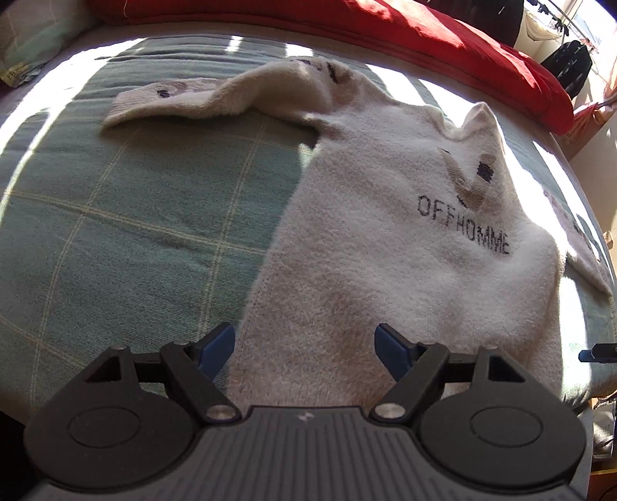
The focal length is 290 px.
1. Please estimate how far the spot at pixel x=458, y=62 lies from the spot at pixel x=218, y=54. [inches] Digits only.
26.2
2. From the camera, how far is the spot at pixel x=462, y=213 (inches)? Digits only.
12.6
3. Check if the spot at pixel x=152, y=133 is closer to camera than the spot at pixel x=179, y=312. Answer yes or no.
No.
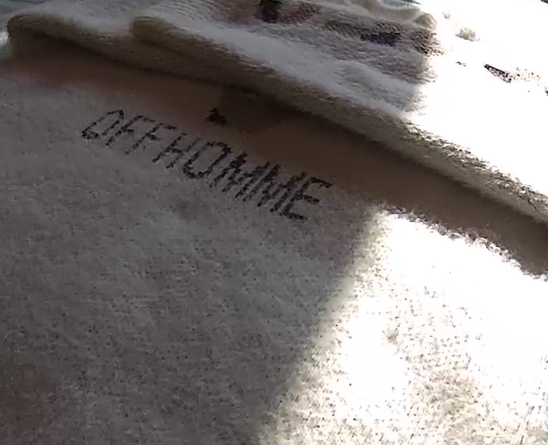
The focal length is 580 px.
4. Please estimate how far the spot at pixel x=122, y=313 lies from the spot at pixel x=110, y=413. [inches] Digits only.
1.9
5. From the camera, how far is the spot at pixel x=256, y=263 (inches)? Digits only.
10.7
6. Check if the spot at pixel x=110, y=413 is closer to camera than the spot at pixel x=364, y=284. Answer yes or no.
Yes.
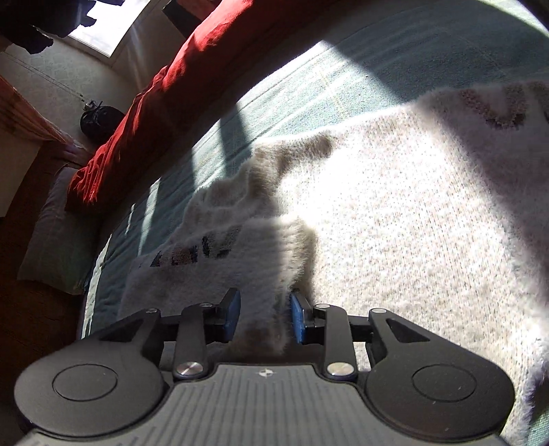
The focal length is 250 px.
7. Please estimate how far the spot at pixel x=429, y=247 lies from the spot at pixel x=283, y=397. [inches] Digits only.
4.2
8. From the camera, how far is the spot at pixel x=283, y=397 (inches)? Digits only.
1.9
9. Check if the spot at pixel x=117, y=46 is closer to camera than the spot at pixel x=295, y=262. Answer yes or no.
No.
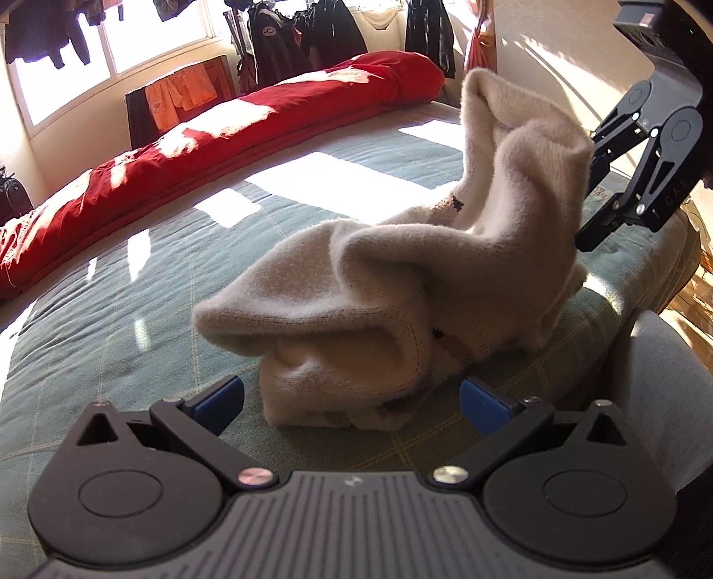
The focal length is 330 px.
10. Please estimate how far the spot at pixel x=284, y=420 lies from the spot at pixel x=113, y=247. [inches] Digits only.
26.7
11. From the camera, how far is the spot at pixel x=226, y=35 (inches)? Digits only.
66.4
12. Check if the spot at pixel x=127, y=204 is closer to camera than the spot at pixel x=498, y=186. Answer yes or no.
No.
